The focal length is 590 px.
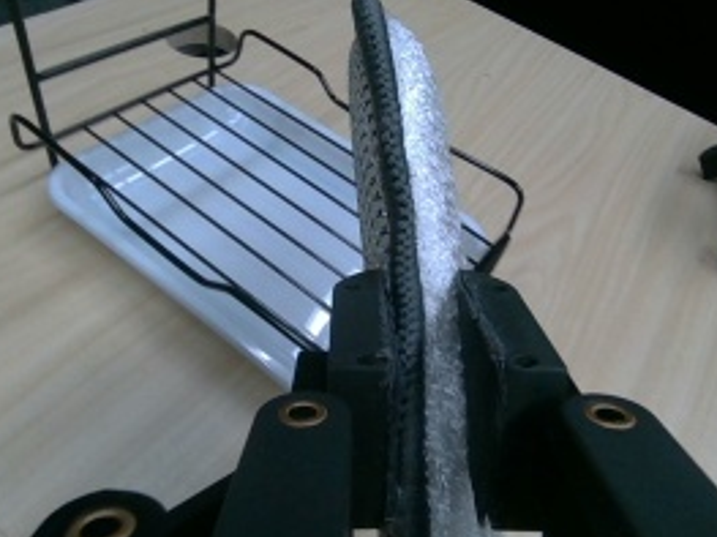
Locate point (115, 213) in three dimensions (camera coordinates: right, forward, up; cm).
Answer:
(-11.2, 27.5, 2.5)

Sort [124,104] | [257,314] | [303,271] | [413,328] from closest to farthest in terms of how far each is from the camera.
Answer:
[413,328], [257,314], [303,271], [124,104]

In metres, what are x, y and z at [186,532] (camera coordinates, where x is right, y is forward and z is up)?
(-0.018, 0.063, -0.029)

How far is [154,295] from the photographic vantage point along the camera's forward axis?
0.274 meters

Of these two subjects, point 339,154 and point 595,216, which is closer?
point 339,154

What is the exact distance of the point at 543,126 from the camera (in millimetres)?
437

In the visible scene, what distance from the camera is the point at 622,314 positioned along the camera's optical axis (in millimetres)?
325

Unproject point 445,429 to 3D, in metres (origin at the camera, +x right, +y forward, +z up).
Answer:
(0.013, 0.087, -0.024)

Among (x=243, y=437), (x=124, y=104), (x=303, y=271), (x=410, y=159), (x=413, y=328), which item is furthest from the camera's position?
(x=124, y=104)

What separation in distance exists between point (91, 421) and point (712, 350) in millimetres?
314

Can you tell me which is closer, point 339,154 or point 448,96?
point 339,154

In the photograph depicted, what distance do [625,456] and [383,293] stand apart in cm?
4.8

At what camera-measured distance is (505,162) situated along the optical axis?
0.398 metres

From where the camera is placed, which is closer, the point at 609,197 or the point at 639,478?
the point at 639,478

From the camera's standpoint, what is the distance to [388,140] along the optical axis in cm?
11.6

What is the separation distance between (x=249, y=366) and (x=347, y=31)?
31.8 centimetres

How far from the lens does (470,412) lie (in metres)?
0.087

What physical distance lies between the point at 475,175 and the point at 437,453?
0.315 metres

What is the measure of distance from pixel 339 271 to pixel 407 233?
0.629 ft

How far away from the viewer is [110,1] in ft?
1.420

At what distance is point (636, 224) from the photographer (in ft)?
1.255

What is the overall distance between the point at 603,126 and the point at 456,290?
0.409 meters

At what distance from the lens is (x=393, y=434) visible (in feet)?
0.279
